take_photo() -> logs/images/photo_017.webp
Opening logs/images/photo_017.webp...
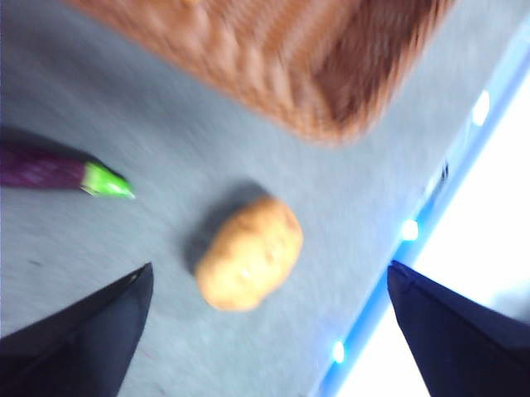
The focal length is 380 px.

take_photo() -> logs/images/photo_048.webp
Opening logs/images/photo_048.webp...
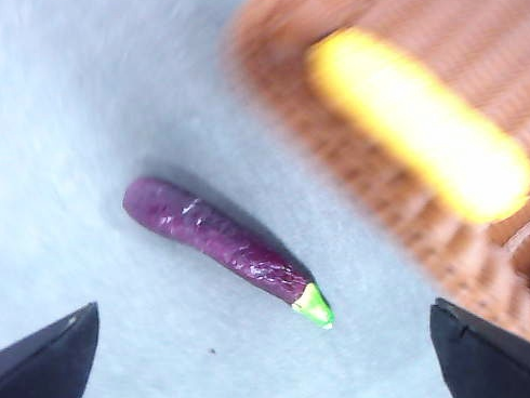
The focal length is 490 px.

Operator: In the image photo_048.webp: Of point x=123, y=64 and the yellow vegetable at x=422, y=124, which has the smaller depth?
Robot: the yellow vegetable at x=422, y=124
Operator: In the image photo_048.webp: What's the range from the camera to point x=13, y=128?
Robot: 416 millimetres
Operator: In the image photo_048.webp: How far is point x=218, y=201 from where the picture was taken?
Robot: 378 millimetres
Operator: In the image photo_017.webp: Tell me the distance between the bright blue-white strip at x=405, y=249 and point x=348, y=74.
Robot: 191 millimetres
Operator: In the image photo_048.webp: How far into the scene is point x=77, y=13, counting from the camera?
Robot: 434 millimetres
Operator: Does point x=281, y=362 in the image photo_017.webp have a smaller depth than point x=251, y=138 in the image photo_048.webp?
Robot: yes
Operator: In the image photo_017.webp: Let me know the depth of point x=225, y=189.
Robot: 315 millimetres
